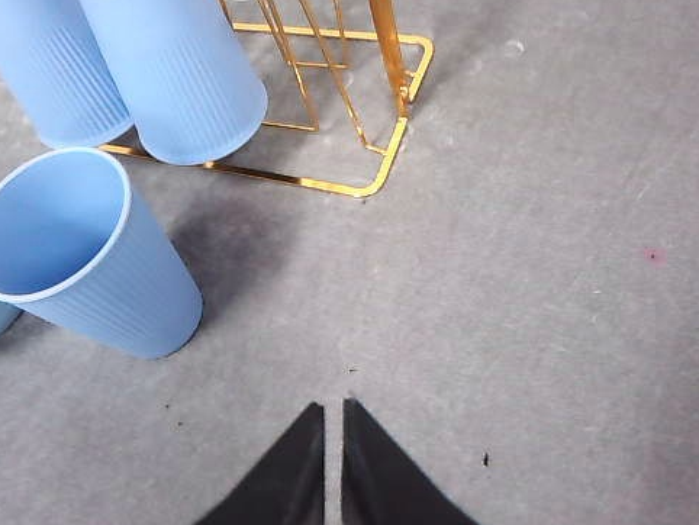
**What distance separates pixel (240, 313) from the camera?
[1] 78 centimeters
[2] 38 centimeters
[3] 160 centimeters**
[2] 38 centimeters

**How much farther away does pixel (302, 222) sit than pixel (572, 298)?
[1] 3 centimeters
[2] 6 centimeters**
[2] 6 centimeters

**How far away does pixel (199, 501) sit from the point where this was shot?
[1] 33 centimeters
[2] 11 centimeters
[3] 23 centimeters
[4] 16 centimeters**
[1] 33 centimeters

